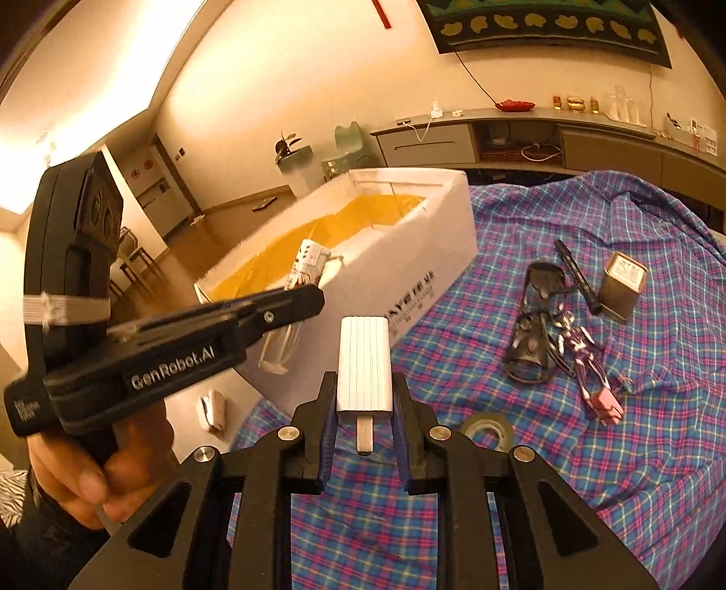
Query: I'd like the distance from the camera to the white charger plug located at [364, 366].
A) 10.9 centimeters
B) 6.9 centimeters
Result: A)
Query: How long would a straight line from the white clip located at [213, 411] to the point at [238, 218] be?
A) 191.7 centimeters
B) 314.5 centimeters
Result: B)
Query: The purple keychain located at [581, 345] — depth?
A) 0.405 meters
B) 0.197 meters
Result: B)
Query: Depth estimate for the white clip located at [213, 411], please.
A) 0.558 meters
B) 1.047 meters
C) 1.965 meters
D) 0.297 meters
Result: D)
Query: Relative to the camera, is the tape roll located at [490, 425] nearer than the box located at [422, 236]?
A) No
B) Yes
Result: B)
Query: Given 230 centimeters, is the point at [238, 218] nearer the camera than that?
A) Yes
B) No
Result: B)
